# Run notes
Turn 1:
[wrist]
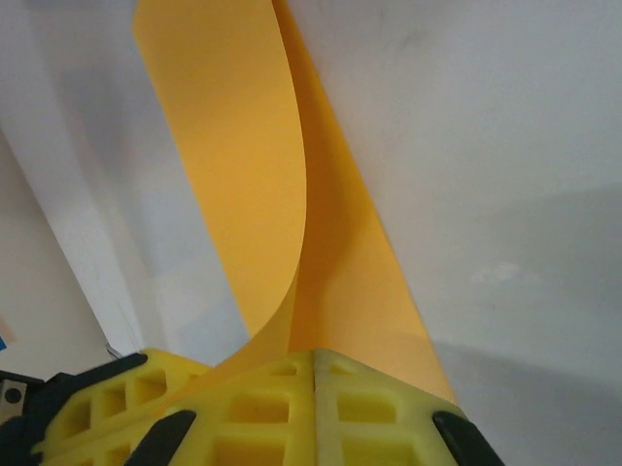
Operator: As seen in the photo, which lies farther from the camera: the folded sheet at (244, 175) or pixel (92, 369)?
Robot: folded sheet at (244, 175)
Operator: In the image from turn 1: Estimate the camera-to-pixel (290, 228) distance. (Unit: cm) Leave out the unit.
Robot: 15.5
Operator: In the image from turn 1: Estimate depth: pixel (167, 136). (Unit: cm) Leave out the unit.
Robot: 20.4
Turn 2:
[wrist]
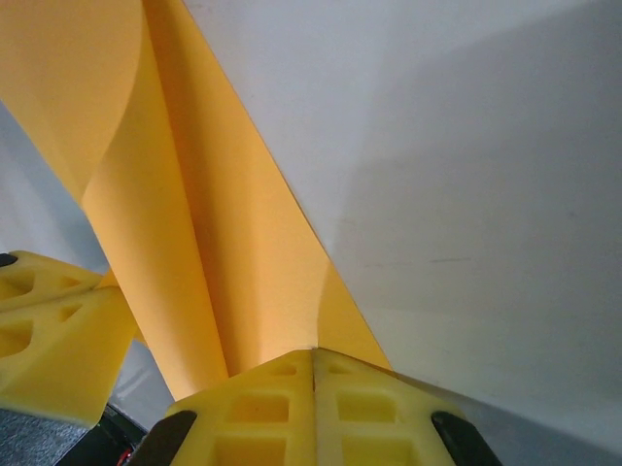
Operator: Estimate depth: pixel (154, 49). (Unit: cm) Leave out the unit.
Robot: 7.0
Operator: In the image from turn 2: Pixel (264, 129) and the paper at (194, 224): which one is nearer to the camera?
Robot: pixel (264, 129)
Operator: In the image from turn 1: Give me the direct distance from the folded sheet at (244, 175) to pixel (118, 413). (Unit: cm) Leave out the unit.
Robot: 9.9
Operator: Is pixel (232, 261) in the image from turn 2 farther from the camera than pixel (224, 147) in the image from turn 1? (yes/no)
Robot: no
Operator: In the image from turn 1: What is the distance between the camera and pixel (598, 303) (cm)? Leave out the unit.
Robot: 8.6
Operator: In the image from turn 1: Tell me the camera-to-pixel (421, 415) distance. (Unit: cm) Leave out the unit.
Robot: 6.2
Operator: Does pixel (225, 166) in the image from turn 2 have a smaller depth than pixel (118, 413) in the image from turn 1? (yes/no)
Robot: yes
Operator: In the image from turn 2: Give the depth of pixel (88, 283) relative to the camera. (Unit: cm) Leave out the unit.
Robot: 11.5
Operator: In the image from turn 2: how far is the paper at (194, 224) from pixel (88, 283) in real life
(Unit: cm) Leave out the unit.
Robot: 4.8
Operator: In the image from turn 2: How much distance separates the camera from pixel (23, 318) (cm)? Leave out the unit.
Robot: 10.2
